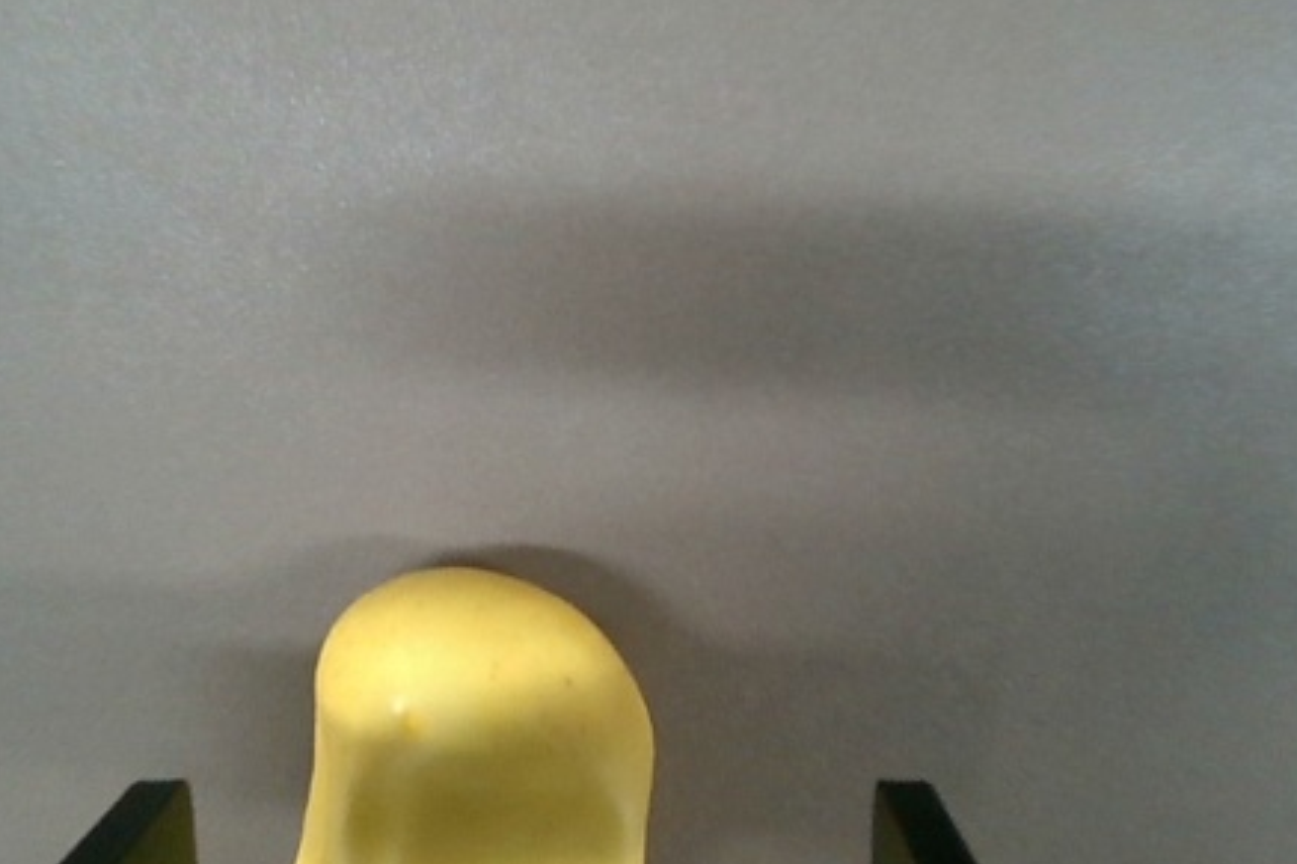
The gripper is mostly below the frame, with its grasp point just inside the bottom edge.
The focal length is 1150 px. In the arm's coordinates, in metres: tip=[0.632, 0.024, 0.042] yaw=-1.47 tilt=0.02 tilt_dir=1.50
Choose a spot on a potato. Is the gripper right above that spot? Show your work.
Potato: at (470, 841)
Spot straight below the gripper: (536, 857)
Offset right in the picture ≈ -0.008 m
Offset up in the picture ≈ 0.007 m
Picture right, in the arm's axes = (cos(yaw), sin(yaw)) = (cos(-1.47), sin(-1.47)) = (0.101, -0.995)
Picture up, in the arm's axes = (-sin(yaw), cos(yaw)) = (0.995, 0.101)
Move = offset right × picture right + offset up × picture up = -0.008 × (0.101, -0.995) + 0.007 × (0.995, 0.101) = (0.006, 0.009) m
New position = tip + move = (0.632, 0.024) + (0.006, 0.009) = (0.638, 0.033) m
Distance to move = √(0.006² + 0.009²) = 0.011 m
Lined up (within 0.02 m)? 0.011 < 0.02, so yes
